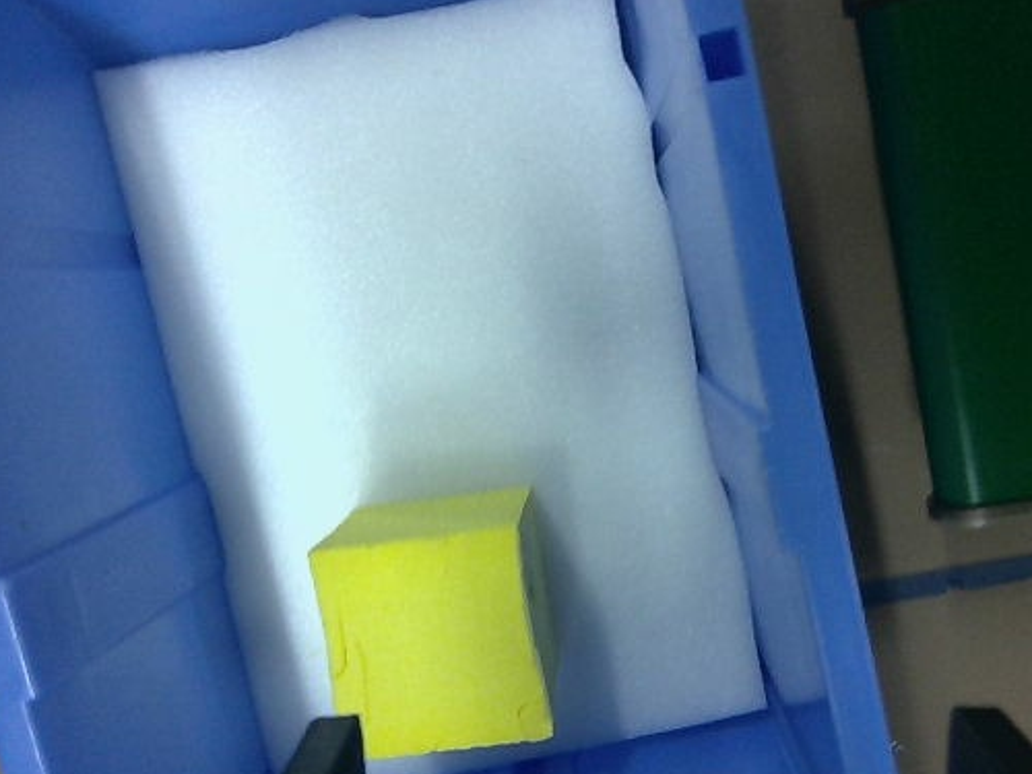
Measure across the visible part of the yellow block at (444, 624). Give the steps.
True span: about 5.7 cm
Opposite edges: (326, 639), (533, 614)
Span in pixels = sqrt((533 - 326)^2 + (639 - 614)^2) = 209 px
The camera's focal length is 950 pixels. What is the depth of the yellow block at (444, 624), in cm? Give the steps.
Distance = focal length * true span / span in pixels = 950 * 5.7 / 209 = 25.9 cm
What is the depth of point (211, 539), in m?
0.315
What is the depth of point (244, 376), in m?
0.316
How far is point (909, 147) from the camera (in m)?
0.270
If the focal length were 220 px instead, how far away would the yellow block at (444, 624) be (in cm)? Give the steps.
Distance = focal length * true span / span in pixels = 220 * 5.7 / 209 = 6.0 cm
